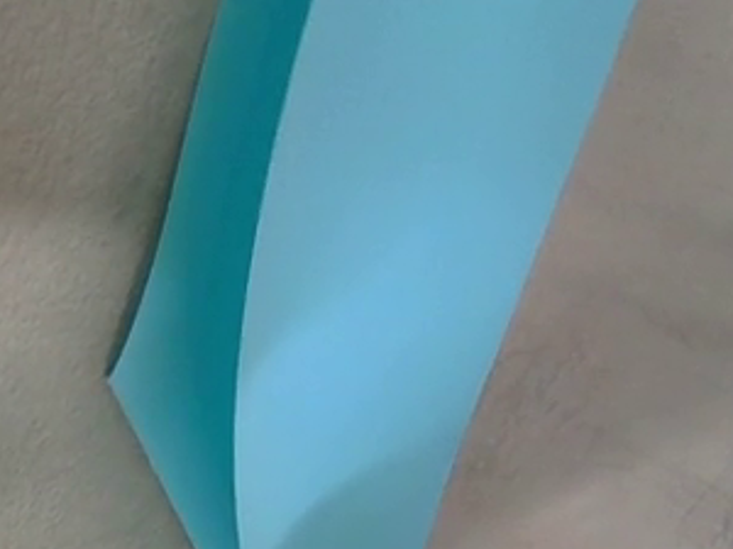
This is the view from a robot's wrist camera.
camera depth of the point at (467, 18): 0.142 metres
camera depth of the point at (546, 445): 0.241 metres
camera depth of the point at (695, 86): 0.226 metres
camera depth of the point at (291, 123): 0.121 metres
